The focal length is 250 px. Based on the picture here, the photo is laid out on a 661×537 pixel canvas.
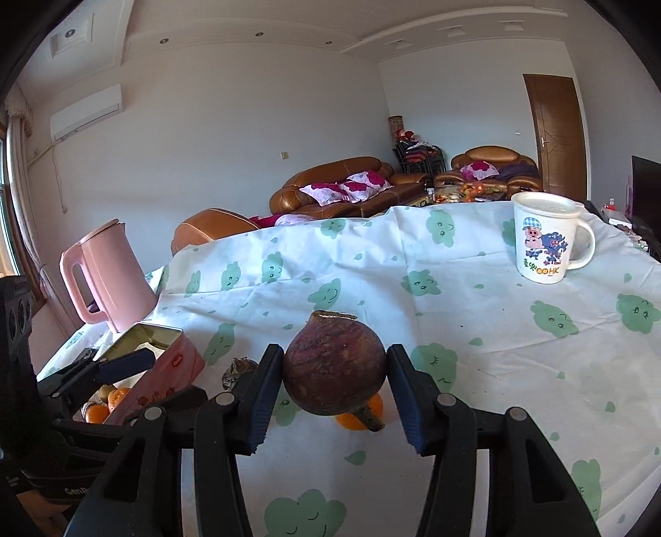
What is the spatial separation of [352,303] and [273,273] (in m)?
0.177

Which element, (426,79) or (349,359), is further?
(426,79)

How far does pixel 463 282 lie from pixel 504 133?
165.02 inches

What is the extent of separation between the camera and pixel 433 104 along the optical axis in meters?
3.263

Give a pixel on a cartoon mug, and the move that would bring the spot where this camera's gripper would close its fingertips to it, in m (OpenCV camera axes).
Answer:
(543, 242), offset (0.237, -0.084, 0.084)

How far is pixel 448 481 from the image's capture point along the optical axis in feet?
0.138

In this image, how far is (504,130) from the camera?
2.709m

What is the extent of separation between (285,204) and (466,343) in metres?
2.587

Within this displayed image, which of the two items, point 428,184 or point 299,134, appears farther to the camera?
point 428,184

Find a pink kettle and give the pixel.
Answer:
(109, 275)

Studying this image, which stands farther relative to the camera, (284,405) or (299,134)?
(299,134)

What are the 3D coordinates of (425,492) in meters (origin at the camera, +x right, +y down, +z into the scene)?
(0.053, 0.121, 0.103)

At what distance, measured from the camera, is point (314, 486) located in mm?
125

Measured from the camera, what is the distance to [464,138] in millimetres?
3248

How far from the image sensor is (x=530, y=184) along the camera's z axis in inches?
88.23

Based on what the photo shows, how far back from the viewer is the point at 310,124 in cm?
287.4

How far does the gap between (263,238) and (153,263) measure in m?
2.203

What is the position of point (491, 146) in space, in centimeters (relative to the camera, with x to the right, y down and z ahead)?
(238.3, -209.7, 286.5)

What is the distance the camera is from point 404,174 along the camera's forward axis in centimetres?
335.9
